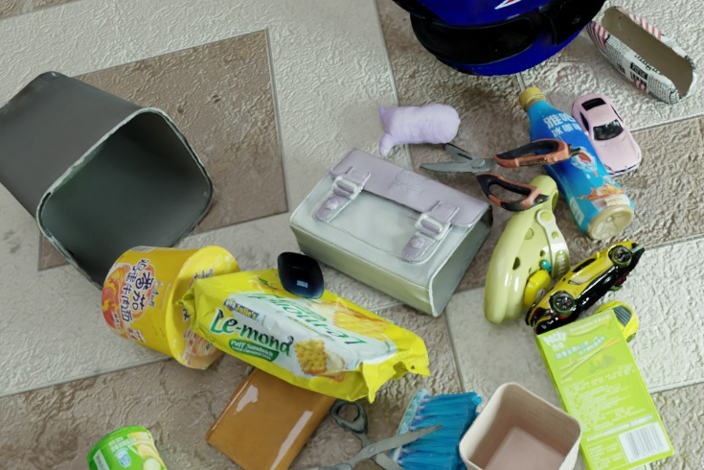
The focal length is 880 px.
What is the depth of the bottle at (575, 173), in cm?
105.4
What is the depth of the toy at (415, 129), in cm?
113.2
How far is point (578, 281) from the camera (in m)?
0.936
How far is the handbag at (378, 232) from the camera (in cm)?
103.1
